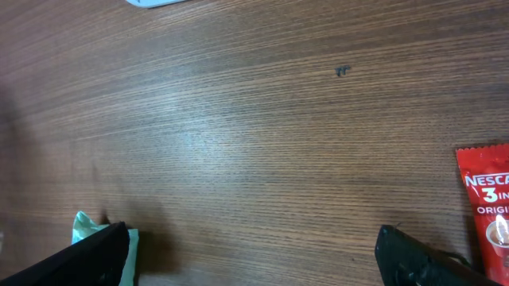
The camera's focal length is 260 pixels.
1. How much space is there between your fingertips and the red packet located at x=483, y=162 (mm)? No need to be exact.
It's 161 millimeters.
